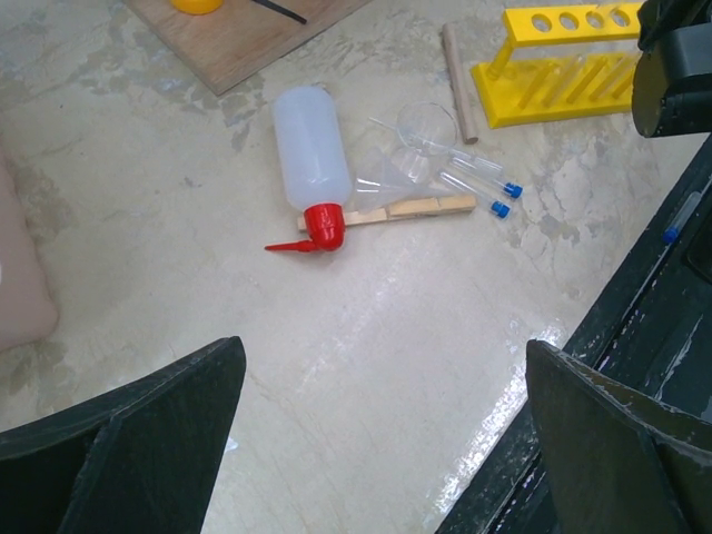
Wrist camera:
1. Where in the image do you see a stick, and how far from the camera (in mm)? Not visible? Then just say NOT_FOUND.
column 407, row 207, 463 mm
2. Do you see a rack anywhere? (Y/N)
Y
3. the depth at the spot at column 683, row 104, in mm? Roughly is fine. Use a full sentence.
The distance from the camera to the spot at column 683, row 104 is 282 mm.
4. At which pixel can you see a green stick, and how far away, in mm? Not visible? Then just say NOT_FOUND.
NOT_FOUND
